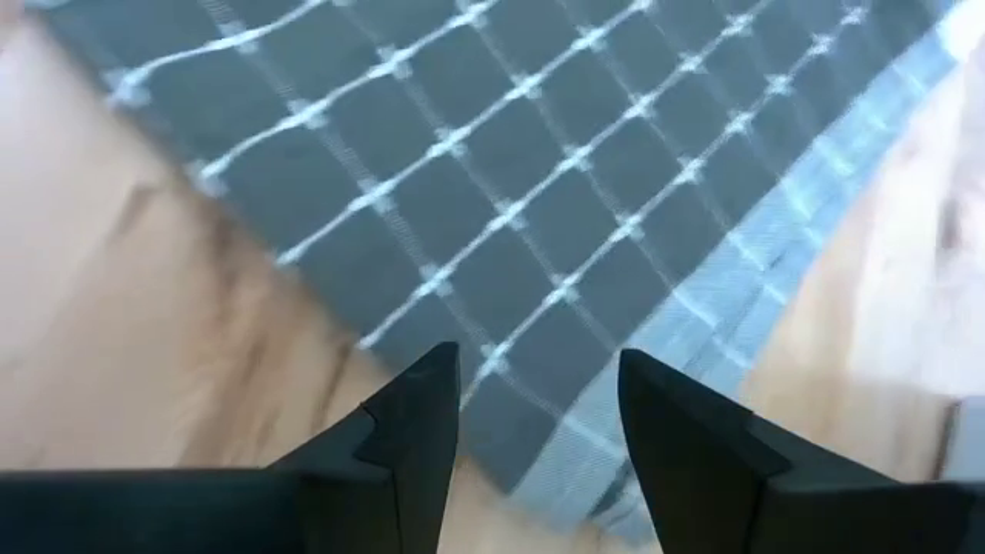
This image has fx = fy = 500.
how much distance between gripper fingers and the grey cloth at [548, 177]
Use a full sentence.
Distance from the claw tips to the grey cloth at [548, 177] is estimated at 82 millimetres.
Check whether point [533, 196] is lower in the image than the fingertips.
No.
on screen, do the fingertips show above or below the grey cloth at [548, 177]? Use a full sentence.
The fingertips appear below the grey cloth at [548, 177] in the picture.
